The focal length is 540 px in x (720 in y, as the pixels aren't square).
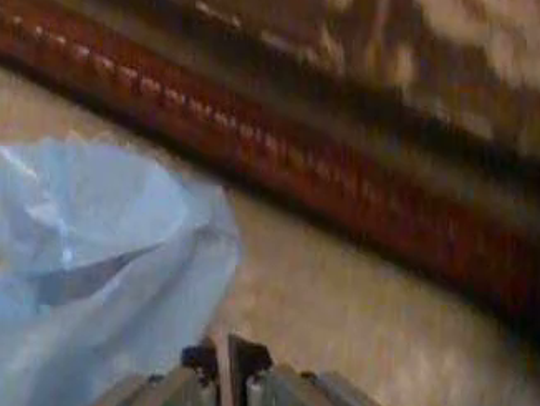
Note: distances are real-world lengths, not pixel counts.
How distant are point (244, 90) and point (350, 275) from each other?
0.274 metres

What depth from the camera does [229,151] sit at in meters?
0.809

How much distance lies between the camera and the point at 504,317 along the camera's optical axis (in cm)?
92.0

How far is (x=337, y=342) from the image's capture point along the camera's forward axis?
0.770 metres

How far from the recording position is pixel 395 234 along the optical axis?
2.647 ft

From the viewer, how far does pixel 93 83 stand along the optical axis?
2.650 feet

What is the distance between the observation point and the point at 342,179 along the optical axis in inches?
31.26

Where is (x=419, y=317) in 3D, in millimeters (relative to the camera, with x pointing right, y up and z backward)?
(221, -129, -860)

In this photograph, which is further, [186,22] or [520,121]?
[186,22]

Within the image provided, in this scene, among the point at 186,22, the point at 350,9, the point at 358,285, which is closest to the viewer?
the point at 350,9

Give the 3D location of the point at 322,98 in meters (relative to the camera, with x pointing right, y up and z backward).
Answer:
(0.069, 0.108, -0.760)

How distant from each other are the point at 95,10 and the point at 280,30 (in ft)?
1.023

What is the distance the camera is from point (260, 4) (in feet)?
2.071

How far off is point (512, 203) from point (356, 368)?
263 mm

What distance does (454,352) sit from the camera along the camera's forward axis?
2.743 feet

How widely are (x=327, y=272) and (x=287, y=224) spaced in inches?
3.51

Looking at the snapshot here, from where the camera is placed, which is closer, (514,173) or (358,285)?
(514,173)

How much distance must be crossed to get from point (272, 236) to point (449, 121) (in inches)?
12.55

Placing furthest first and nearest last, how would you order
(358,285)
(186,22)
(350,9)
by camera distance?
(358,285)
(186,22)
(350,9)

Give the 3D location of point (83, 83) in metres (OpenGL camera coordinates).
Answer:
(-0.293, 0.140, -0.813)

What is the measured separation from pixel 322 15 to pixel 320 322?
328 millimetres

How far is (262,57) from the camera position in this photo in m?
0.748

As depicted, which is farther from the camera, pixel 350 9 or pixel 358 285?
pixel 358 285
